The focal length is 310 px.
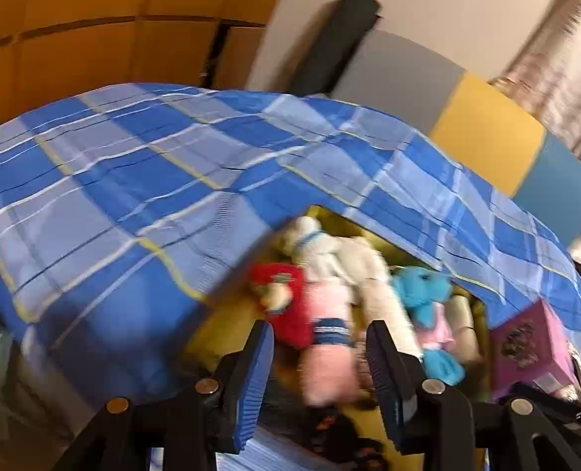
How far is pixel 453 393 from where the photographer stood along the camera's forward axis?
7.1 cm

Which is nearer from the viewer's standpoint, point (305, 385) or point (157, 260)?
point (305, 385)

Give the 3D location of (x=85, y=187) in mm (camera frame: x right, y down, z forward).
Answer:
(-282, -68, 347)

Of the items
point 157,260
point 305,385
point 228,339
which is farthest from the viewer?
point 157,260

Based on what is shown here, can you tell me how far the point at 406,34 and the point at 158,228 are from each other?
4.125 ft

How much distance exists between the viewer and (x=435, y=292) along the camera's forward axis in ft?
1.033

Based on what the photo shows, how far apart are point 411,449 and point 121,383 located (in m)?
0.232

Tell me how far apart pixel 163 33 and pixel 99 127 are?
52.5 centimetres

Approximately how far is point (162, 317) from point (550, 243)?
3.310 ft

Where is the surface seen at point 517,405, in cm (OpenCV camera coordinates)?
(6.2, 4.7, 5.7)

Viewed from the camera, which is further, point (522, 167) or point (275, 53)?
point (275, 53)

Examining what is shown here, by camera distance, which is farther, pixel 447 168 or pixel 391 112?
pixel 391 112

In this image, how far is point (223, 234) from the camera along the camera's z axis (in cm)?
36.7

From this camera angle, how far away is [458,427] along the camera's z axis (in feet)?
0.185

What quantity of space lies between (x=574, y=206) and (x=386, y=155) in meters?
0.874

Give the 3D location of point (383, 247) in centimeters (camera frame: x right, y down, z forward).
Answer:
(12.0, 1.6, 38.2)

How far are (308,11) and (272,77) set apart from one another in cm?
38.7

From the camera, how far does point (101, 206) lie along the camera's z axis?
332mm

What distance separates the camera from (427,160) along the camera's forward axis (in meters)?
0.717

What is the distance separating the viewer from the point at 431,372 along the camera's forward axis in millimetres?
273

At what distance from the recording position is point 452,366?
277 millimetres

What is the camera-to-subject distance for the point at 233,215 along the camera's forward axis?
15.43 inches

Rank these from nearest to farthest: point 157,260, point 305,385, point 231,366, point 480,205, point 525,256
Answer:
point 231,366 → point 305,385 → point 157,260 → point 525,256 → point 480,205
